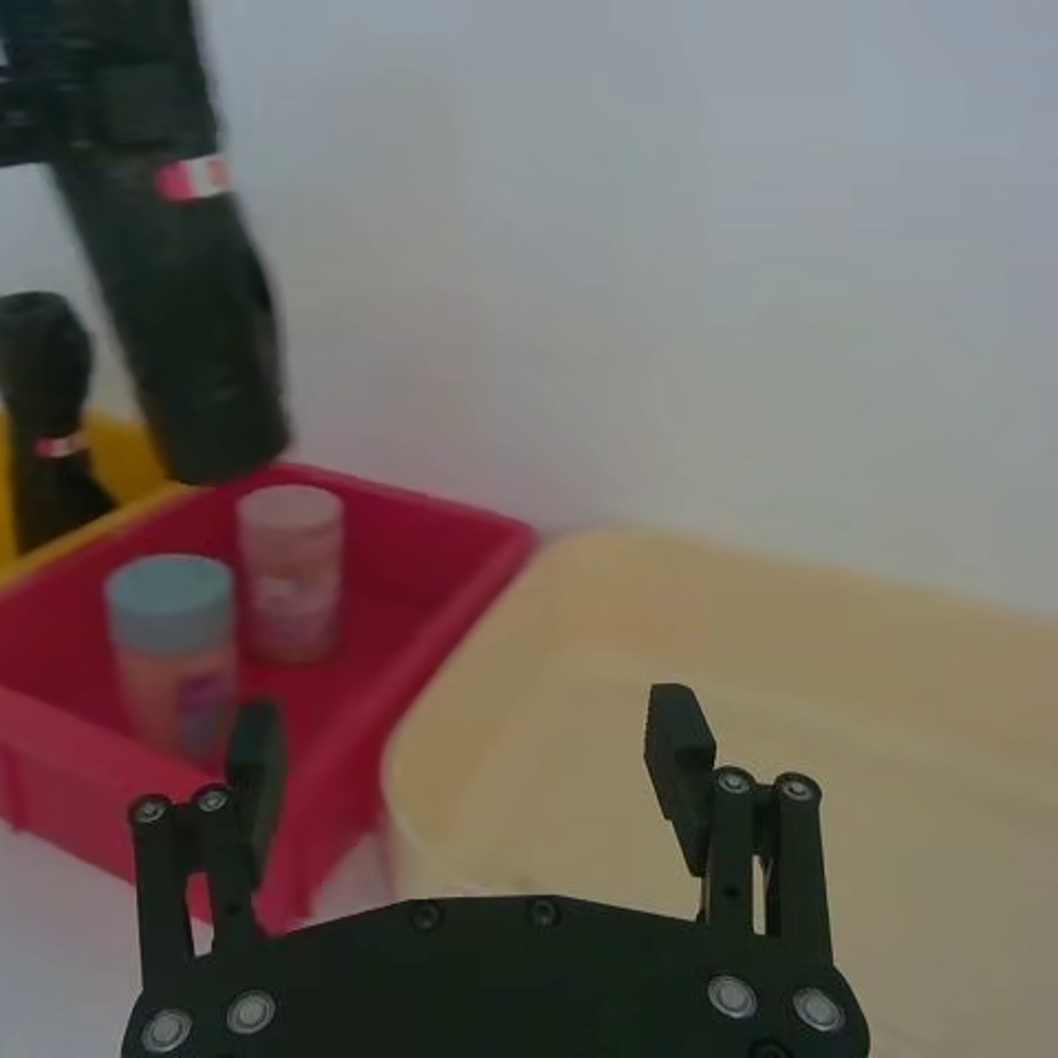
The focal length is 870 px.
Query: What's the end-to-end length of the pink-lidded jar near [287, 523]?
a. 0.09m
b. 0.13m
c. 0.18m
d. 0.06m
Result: a
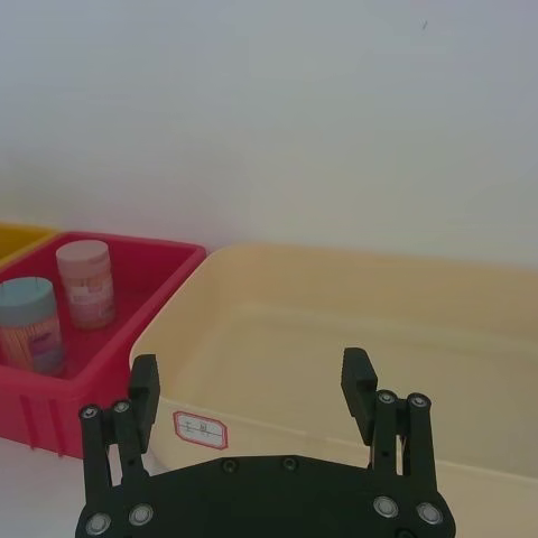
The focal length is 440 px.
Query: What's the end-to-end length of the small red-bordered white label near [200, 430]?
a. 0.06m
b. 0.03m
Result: b
